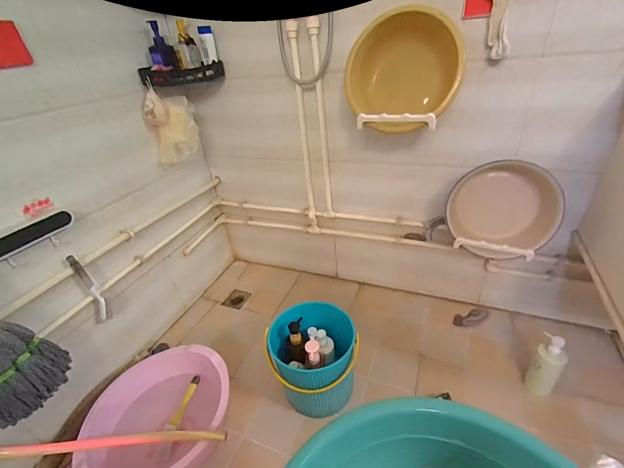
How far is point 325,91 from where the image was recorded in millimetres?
1023

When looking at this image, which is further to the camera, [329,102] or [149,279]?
[149,279]

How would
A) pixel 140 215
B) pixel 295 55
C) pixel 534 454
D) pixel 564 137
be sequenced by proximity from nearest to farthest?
pixel 534 454 → pixel 564 137 → pixel 295 55 → pixel 140 215

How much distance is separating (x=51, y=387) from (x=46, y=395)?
0.116 ft

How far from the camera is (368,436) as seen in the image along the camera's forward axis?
0.443 m

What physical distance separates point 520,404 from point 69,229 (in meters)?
1.387

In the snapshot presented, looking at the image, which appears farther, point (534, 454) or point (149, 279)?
point (149, 279)

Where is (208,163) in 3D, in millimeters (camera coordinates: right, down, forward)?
(-472, -323, 1408)

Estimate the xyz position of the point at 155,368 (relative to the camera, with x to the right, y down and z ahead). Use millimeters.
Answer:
(-495, 426, 972)

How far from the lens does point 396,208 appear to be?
3.779ft

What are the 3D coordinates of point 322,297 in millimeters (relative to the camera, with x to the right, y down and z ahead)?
(48, 284, 1364)

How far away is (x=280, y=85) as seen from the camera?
42.00 inches

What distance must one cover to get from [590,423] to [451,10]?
3.859ft

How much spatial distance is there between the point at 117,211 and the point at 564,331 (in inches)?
62.90

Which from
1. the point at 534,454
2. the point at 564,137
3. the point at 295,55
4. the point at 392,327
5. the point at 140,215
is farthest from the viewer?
the point at 392,327

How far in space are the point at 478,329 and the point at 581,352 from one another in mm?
318

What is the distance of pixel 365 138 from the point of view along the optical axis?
106.0cm

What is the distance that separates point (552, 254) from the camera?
1.037 m

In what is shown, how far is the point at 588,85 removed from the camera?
0.750 meters

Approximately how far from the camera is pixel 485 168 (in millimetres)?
878

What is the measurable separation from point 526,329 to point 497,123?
766 millimetres

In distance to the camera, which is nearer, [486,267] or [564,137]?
[564,137]

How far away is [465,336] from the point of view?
1.127 m
